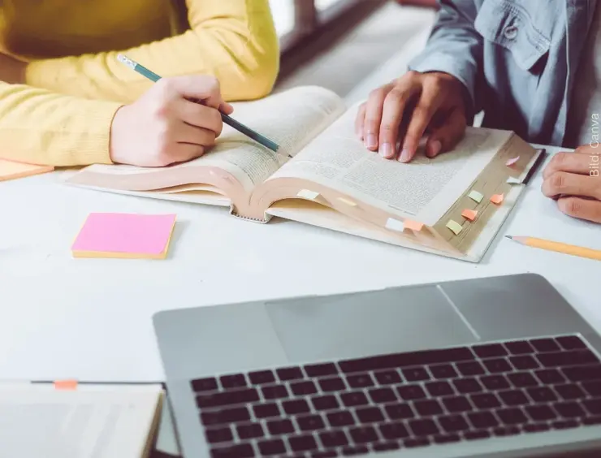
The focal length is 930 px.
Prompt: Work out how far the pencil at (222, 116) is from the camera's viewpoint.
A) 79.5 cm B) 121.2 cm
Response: A

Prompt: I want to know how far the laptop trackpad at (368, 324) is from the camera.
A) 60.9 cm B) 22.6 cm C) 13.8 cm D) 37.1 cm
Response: A

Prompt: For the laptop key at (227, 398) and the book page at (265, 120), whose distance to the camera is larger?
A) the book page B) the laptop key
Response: A

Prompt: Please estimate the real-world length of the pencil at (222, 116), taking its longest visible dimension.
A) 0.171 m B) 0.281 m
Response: A

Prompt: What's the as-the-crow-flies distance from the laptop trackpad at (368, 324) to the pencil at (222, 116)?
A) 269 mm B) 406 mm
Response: A

